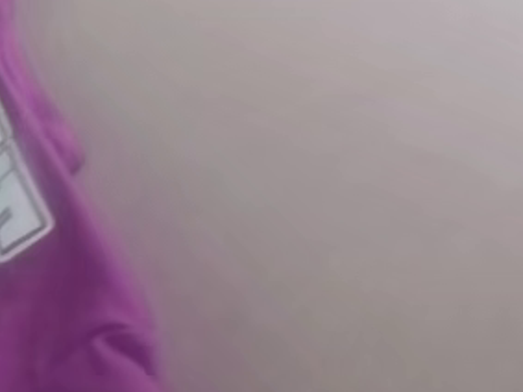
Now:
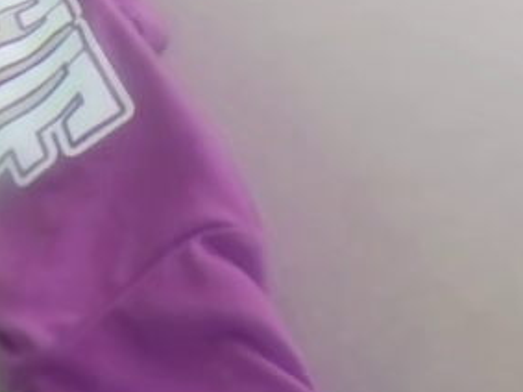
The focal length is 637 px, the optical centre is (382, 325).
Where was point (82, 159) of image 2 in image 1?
[9, 265]
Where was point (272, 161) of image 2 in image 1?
[165, 271]
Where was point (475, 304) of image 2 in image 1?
[331, 391]
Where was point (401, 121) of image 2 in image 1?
[274, 236]
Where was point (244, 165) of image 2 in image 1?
[143, 274]
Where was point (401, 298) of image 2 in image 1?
[269, 387]
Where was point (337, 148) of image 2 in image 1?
[219, 260]
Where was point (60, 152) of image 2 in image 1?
out of view
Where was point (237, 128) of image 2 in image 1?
[138, 242]
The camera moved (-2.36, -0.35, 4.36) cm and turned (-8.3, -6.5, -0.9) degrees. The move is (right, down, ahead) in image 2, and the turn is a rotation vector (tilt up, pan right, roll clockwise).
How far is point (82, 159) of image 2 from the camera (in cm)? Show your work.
In image 1: (9, 265)
Lens distortion: too large to triangulate
Estimated depth: about 20.9 cm
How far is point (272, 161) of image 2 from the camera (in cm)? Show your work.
In image 1: (165, 271)
Lens distortion: too large to triangulate
Estimated depth: about 23.1 cm
